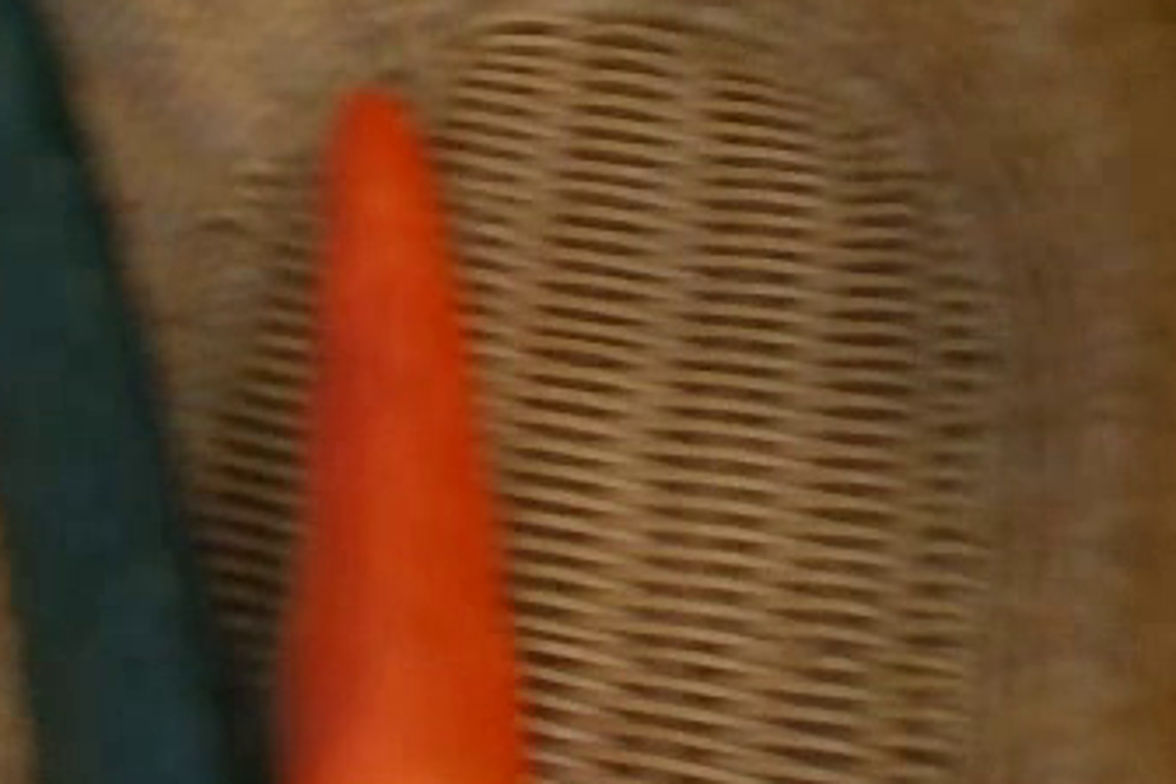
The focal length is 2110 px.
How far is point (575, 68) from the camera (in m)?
0.438
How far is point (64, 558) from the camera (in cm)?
35.6
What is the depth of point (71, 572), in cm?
35.5
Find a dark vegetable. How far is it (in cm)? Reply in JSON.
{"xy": [64, 481], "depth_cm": 35.8}
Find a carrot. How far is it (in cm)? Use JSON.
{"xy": [393, 589], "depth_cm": 37.2}
